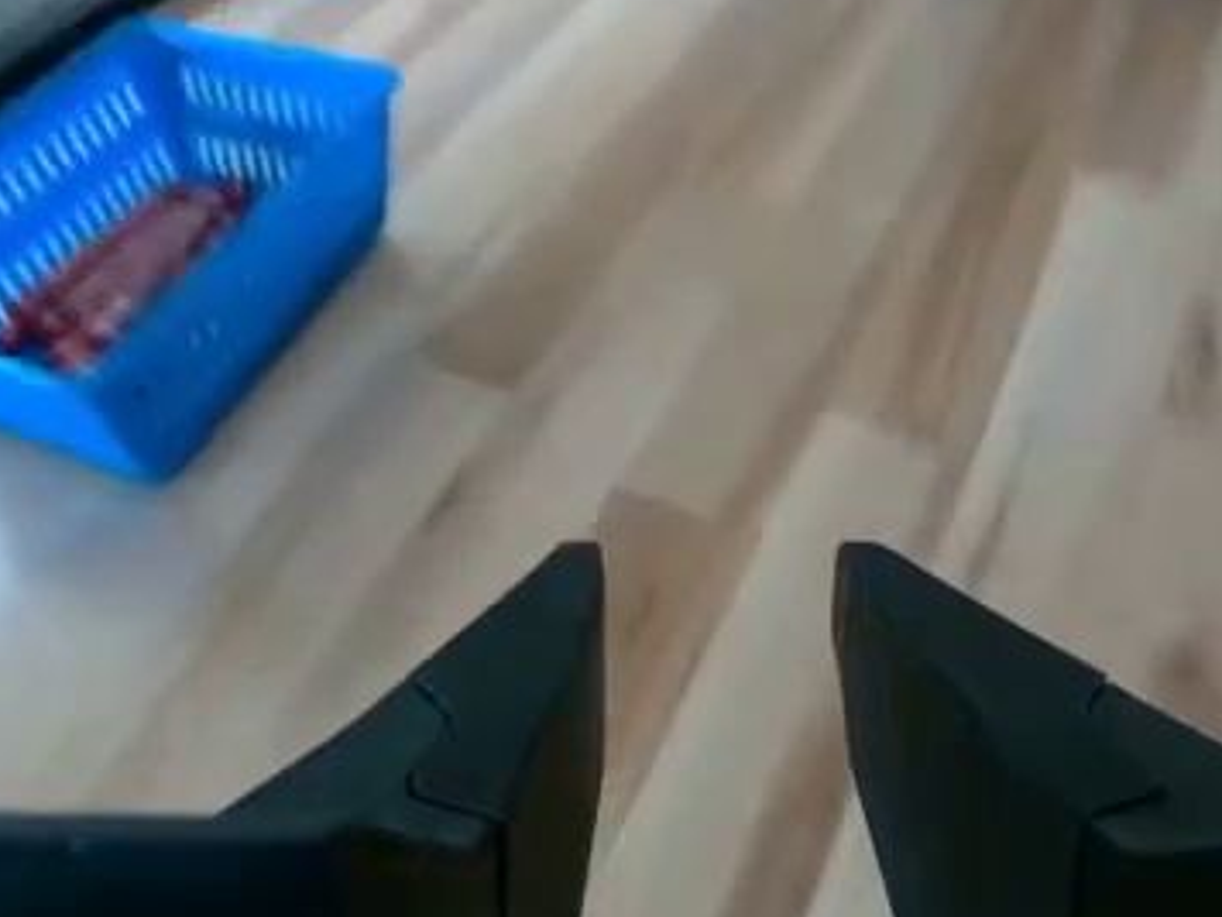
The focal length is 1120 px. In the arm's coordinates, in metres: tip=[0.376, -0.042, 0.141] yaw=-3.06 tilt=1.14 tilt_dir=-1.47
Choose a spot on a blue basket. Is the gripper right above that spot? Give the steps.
Blue basket: pixel (255, 297)
Going straight down, the gripper lands: below the picture
Gap right in the picture: about -0.125 m
Gap up in the picture: about 0.189 m
Picture right, in the arm's axes = (cos(yaw), sin(yaw)) = (cos(-3.06), sin(-3.06)) = (-0.997, -0.082)
Picture up, in the arm's axes = (-sin(yaw), cos(yaw)) = (0.082, -0.997)
Move = gap right * picture right + gap up * picture up = -0.125 * (-0.997, -0.082) + 0.189 * (0.082, -0.997) = (0.140, -0.178) m
Target = tip + move = (0.376, -0.042) + (0.140, -0.178) = (0.516, -0.220) m
Distance to move = sqrt(0.140^2 + (-0.178)^2) = 0.226 m
Lined up (within 0.02 m)? 0.226 >= 0.02, so no
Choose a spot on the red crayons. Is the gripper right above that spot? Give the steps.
Red crayons: pixel (118, 273)
Going straight down, the gripper lands: below the picture
Gap right in the picture: about -0.185 m
Gap up in the picture: about 0.227 m
Picture right, in the arm's axes = (cos(yaw), sin(yaw)) = (cos(-3.06), sin(-3.06)) = (-0.997, -0.082)
Picture up, in the arm's axes = (-sin(yaw), cos(yaw)) = (0.082, -0.997)
Move = gap right * picture right + gap up * picture up = -0.185 * (-0.997, -0.082) + 0.227 * (0.082, -0.997) = (0.203, -0.211) m
Target = tip + move = (0.376, -0.042) + (0.203, -0.211) = (0.579, -0.253) m
Distance to move = sqrt(0.203^2 + (-0.211)^2) = 0.293 m
Lined up (within 0.02 m)? 0.293 >= 0.02, so no
